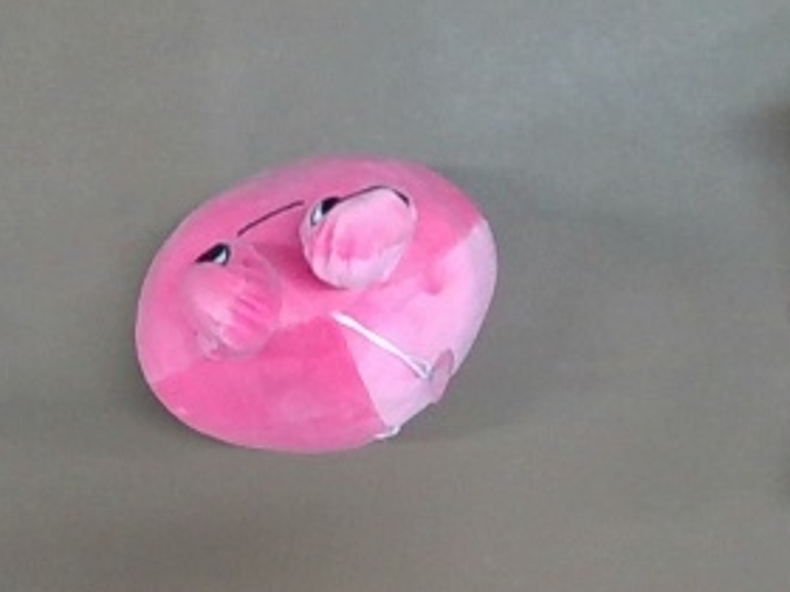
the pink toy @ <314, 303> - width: 17 cm.
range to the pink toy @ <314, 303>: 49 cm.
